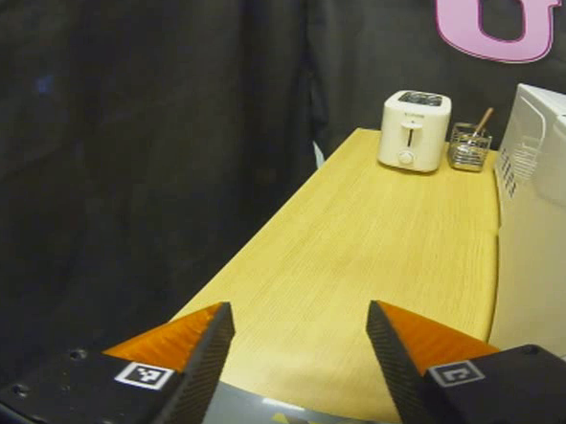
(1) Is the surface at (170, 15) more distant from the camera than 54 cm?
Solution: nope
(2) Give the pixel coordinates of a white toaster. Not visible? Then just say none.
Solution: (413, 130)
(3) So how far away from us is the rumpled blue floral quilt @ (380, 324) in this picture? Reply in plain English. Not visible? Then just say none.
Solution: none
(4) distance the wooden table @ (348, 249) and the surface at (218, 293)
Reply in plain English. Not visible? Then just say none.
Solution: 18.5 cm or so.
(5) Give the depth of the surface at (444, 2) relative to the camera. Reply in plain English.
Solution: 44.6 cm from the camera.
